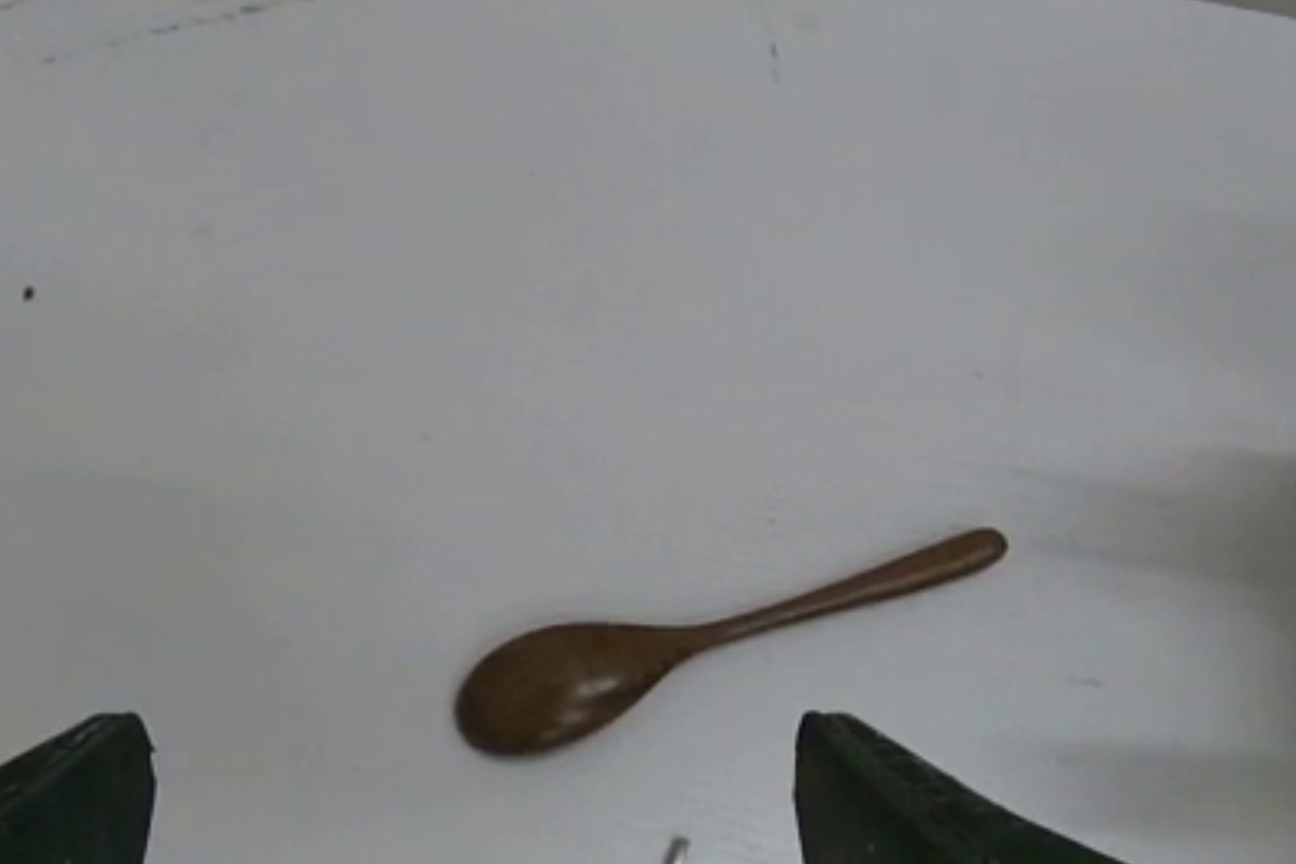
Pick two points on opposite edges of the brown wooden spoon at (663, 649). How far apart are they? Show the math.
Real span ~ 16.4 cm
Edges: (455, 719), (1002, 537)
Span in pixels = sqrt((1002 - 455)**2 + (719 - 537)**2) = 576 px
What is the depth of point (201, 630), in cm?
34.1
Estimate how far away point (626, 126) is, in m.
0.417
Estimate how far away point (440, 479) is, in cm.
36.3
